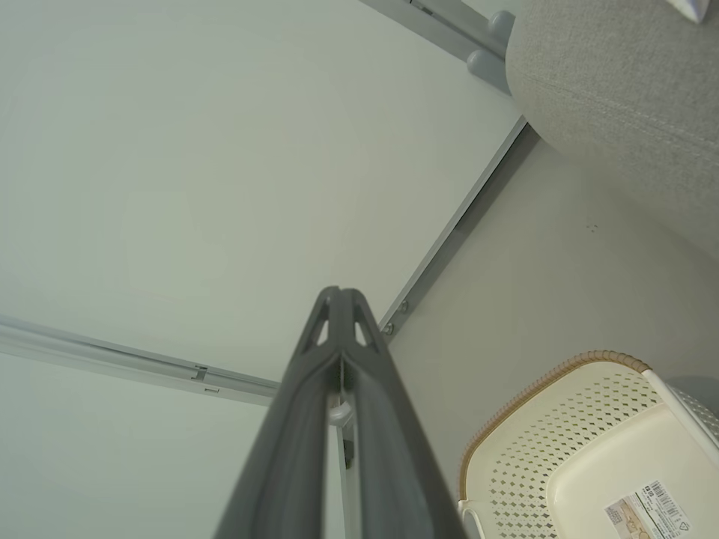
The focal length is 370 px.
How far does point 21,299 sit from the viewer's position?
0.83 meters

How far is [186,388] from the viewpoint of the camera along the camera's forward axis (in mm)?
903

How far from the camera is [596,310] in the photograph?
0.57 meters

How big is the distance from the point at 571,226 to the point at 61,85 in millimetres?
929

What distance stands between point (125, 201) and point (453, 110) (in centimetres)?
69.3

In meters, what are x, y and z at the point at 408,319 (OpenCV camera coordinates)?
(0.136, 0.139, 1.042)

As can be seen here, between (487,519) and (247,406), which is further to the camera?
(247,406)

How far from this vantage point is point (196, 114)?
66.1 cm

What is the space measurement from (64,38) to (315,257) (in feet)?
2.03

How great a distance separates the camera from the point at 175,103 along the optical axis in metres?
0.65

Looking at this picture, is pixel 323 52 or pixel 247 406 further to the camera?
pixel 247 406

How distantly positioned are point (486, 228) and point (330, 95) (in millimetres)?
449

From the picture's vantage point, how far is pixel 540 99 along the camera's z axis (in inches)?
13.62

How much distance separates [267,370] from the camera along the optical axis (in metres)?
1.07

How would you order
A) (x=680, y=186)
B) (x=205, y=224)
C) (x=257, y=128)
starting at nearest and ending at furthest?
(x=680, y=186)
(x=257, y=128)
(x=205, y=224)

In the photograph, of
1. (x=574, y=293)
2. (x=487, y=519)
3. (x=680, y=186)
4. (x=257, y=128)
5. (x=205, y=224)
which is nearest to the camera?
(x=680, y=186)

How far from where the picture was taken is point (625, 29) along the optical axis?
240 mm

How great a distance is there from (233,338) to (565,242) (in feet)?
2.64

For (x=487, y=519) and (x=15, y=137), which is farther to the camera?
(x=15, y=137)

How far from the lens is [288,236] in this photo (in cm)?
82.9

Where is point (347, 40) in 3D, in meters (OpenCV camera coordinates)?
(-0.020, -0.398, 0.632)

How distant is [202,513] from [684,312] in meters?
0.88

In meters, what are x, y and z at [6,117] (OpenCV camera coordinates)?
(-0.653, -0.284, 0.606)
